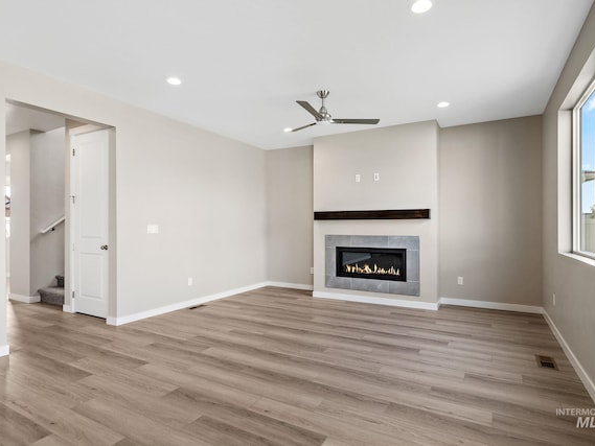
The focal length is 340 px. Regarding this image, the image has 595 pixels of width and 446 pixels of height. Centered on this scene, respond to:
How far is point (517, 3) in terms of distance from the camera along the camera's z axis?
92.3 inches

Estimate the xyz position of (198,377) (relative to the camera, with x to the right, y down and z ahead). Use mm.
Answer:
(-774, 1206, 2679)

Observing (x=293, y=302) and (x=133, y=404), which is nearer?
(x=133, y=404)

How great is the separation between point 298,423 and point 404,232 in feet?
11.8

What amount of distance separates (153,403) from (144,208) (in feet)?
9.06

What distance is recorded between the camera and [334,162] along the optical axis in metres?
5.67

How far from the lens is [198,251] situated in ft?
17.3

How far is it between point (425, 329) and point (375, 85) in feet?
9.08

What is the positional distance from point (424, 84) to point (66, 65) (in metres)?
3.52

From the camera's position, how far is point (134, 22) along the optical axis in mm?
2539

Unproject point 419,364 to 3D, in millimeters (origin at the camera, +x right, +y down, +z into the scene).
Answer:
(1037, 1196, 2915)

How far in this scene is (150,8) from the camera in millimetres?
2383

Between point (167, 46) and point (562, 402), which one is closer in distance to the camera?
point (562, 402)

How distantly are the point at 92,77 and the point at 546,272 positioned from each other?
5.67m

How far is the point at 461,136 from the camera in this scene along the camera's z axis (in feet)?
17.0

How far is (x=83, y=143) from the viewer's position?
14.8 feet

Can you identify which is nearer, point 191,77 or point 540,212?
point 191,77

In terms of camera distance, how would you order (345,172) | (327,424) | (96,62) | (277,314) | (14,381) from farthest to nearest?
(345,172)
(277,314)
(96,62)
(14,381)
(327,424)

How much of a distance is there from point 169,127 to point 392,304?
410cm

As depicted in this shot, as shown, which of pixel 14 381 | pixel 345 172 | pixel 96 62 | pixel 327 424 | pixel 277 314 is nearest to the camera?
pixel 327 424

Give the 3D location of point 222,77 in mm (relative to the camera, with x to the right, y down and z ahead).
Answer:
(-767, -1482, 3505)

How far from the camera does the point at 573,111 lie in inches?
135

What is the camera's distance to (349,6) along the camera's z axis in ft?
7.77
